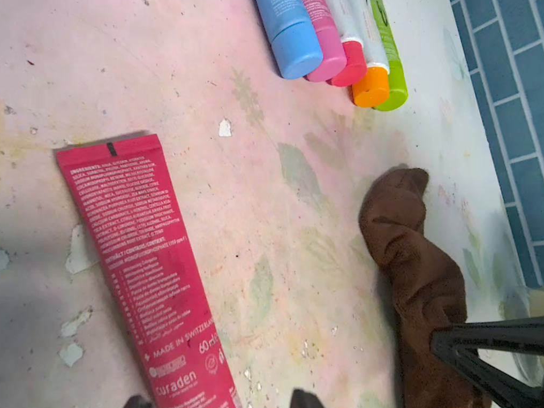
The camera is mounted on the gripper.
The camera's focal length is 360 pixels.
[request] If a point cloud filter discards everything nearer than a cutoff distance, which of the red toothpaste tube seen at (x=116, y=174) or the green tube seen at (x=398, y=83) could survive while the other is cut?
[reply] The green tube
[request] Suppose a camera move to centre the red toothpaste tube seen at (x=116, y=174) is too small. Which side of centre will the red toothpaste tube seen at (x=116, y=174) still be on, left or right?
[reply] Left
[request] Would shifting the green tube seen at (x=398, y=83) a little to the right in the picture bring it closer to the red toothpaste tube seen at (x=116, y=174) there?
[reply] No
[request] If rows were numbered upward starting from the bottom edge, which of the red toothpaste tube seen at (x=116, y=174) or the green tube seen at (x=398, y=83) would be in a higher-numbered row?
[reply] The green tube
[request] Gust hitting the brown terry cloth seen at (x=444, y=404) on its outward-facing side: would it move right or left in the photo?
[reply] Left
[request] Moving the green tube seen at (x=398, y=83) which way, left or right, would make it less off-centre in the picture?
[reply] Left
